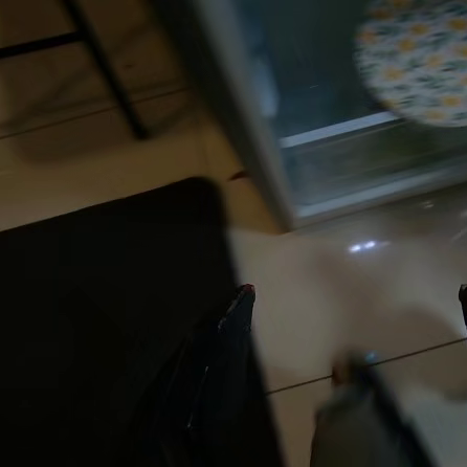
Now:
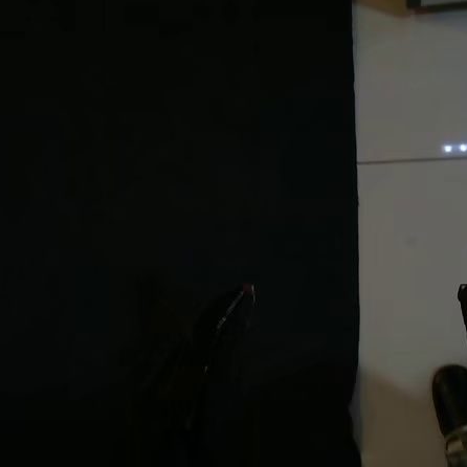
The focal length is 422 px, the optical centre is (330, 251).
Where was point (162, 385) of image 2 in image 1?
on the gripper
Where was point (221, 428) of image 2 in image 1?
on the gripper
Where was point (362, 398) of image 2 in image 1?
out of view
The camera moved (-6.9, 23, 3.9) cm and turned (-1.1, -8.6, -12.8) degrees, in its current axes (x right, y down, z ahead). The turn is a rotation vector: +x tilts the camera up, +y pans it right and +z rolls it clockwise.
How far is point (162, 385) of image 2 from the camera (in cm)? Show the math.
Match in image 1: it moves with the camera, so can't triangulate
Depth by eye ≈ 7.3 cm
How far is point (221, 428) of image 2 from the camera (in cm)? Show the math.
Match in image 1: it moves with the camera, so can't triangulate
Depth by eye ≈ 8.4 cm
